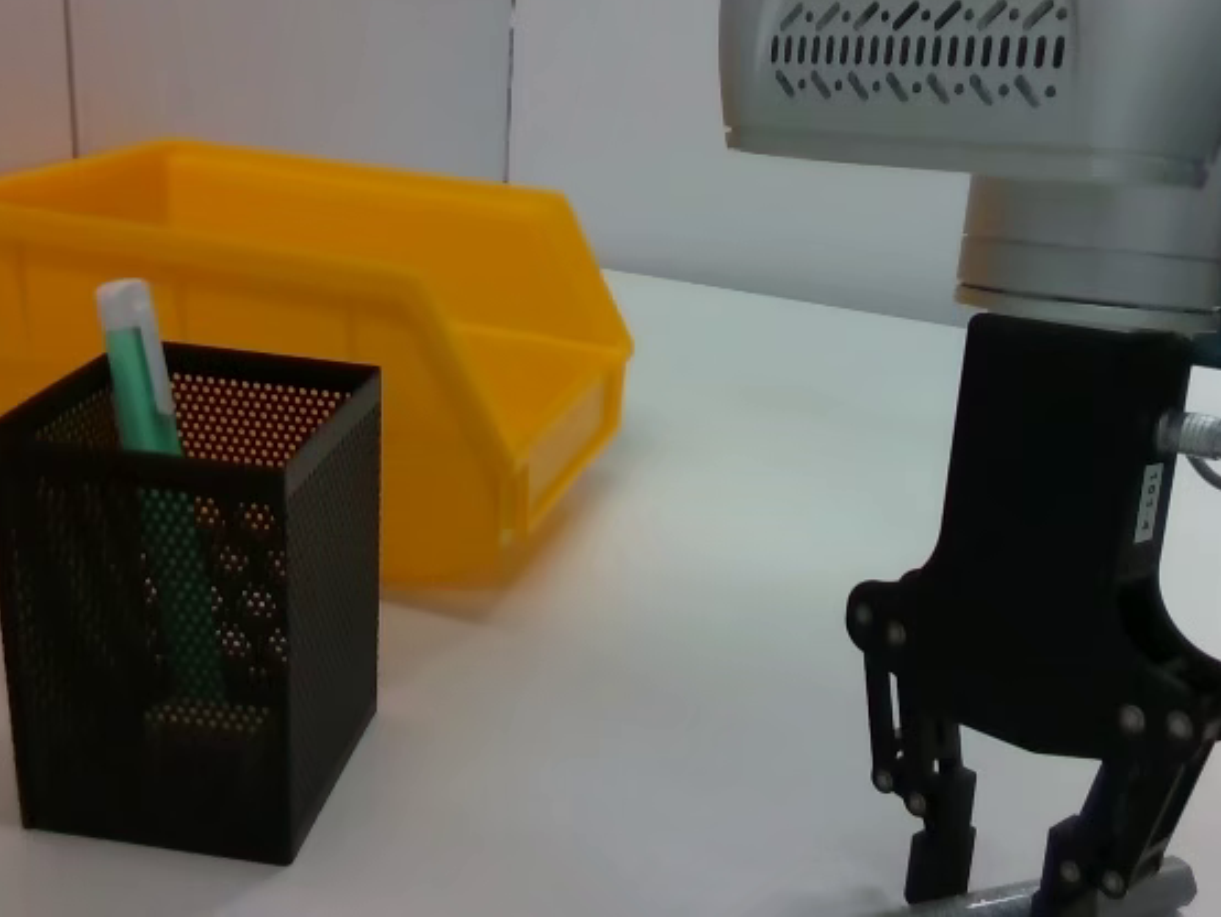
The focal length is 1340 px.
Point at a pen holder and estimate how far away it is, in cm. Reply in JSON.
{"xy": [186, 611], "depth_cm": 31.8}
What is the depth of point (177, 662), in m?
0.322
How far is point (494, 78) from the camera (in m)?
0.890
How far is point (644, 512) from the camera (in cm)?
55.4
